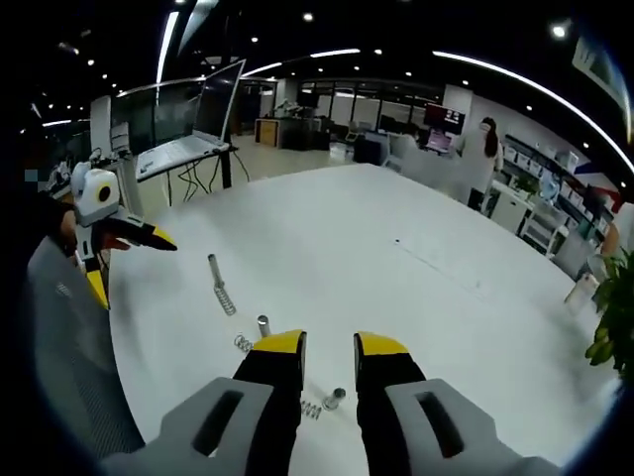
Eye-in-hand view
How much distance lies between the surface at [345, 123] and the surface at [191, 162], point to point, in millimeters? around 5659 mm
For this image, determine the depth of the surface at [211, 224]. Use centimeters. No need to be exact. around 43 cm
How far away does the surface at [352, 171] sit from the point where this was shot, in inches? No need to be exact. around 36 in
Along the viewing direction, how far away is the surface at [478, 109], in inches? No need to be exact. around 123 in
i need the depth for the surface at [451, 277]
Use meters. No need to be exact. around 0.38 m
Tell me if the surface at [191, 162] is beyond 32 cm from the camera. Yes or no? yes
